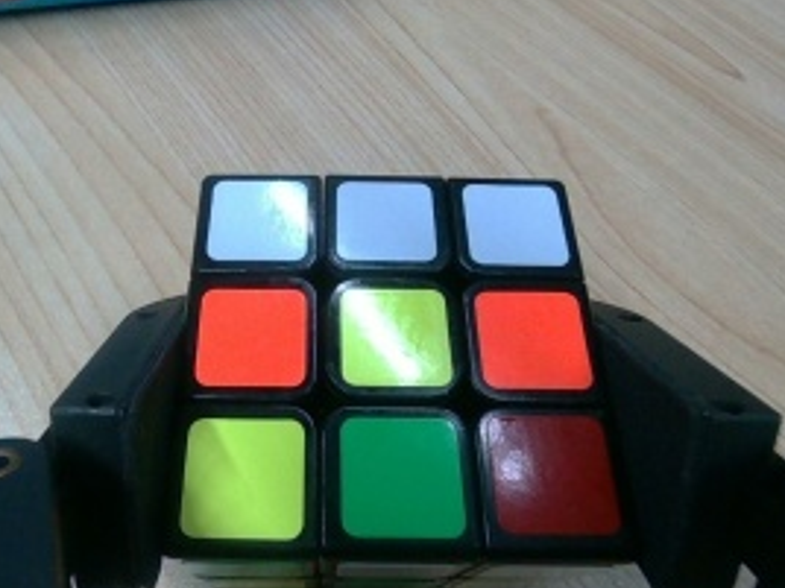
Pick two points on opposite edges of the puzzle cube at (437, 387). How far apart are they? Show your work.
Physical size ≈ 5.1 cm
Edge pixels: (183, 387), (601, 387)
Apparent size = 601 - 183 = 418 px
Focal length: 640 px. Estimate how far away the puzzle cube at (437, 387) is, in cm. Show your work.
Depth = focal length * physical size / apparent size = 640 * 5.1 / 418 = 7.8 cm
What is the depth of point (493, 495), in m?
0.070
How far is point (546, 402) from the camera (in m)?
0.075
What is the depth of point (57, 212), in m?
0.165
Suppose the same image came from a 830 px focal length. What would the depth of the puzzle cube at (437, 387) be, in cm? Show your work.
Depth = focal length * physical size / apparent size = 830 * 5.1 / 418 = 10.1 cm
